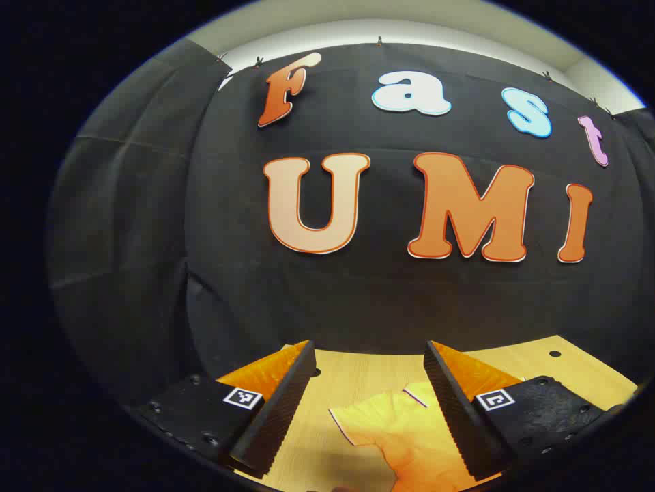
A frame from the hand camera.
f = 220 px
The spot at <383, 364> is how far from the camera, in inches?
22.3 in
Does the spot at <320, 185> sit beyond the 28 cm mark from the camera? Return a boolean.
true
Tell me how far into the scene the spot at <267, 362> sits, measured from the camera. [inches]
4.3 in
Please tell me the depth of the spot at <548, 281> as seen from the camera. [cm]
40.9 cm
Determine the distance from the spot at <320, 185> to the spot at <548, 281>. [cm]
80.9 cm
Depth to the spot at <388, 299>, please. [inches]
23.0 in
